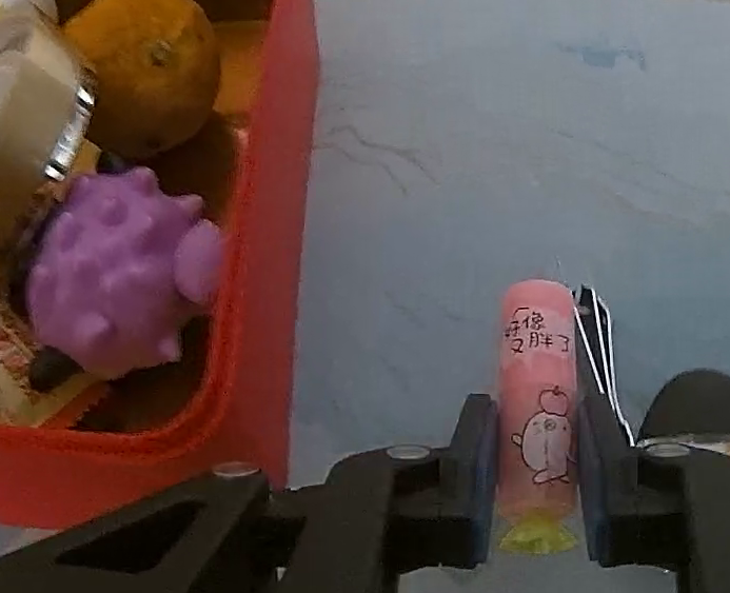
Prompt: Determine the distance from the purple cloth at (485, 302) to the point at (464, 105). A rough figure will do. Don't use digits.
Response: no purple cloth in this image

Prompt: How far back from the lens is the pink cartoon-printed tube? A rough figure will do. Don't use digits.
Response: fifteen centimetres

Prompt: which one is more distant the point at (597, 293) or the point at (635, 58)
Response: the point at (635, 58)

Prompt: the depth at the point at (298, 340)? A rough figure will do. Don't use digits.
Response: twenty-two centimetres

